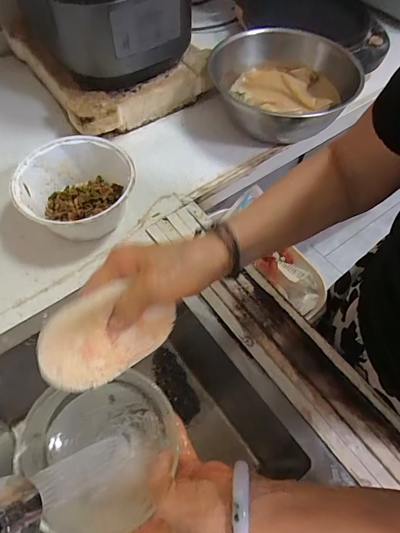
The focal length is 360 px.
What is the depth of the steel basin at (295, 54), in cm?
65.6
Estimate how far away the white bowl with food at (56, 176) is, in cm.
53.8
